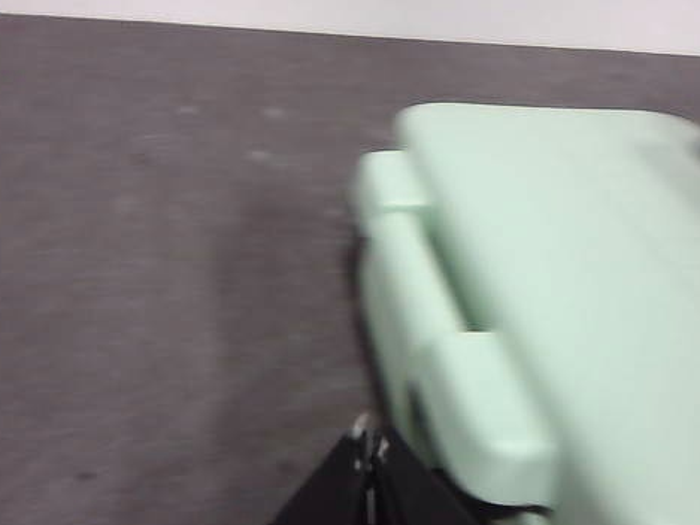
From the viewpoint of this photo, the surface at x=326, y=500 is 9 centimeters away.
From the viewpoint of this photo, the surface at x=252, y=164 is 46 centimeters away.
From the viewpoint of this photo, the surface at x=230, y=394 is 29 centimeters away.
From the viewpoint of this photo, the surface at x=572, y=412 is 18 centimeters away.
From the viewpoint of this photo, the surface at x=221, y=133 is 49 centimeters away.
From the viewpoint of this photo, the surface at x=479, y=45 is 73 centimeters away.
